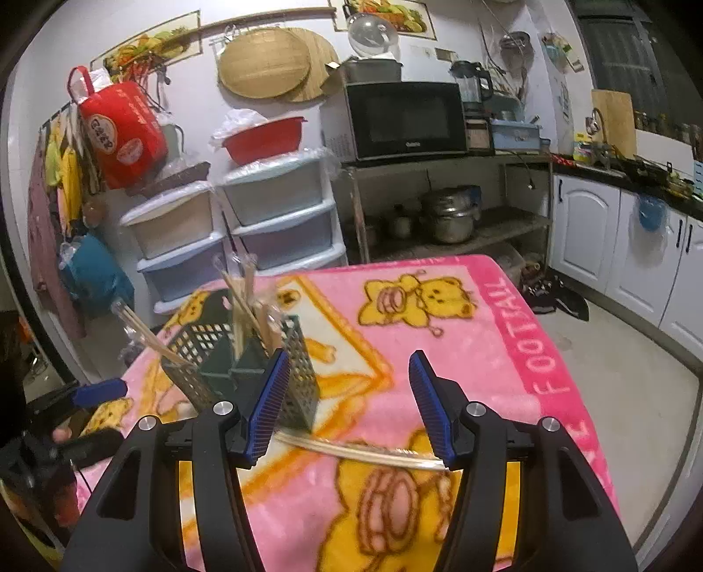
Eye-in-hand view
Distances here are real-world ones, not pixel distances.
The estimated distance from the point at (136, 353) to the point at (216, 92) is 1149 mm.
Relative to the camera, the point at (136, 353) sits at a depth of 876 mm.
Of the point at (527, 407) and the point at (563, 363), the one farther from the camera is the point at (563, 363).
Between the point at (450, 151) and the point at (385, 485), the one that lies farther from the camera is the point at (450, 151).
